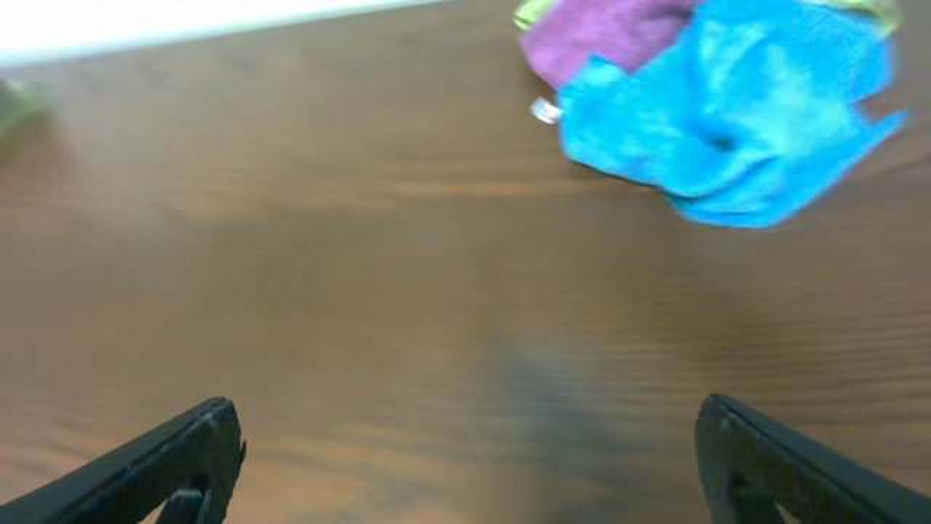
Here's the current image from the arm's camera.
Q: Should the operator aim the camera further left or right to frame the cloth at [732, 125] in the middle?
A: right
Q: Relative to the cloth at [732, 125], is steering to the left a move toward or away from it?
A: away from
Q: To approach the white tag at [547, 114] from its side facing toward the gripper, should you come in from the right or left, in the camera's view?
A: left
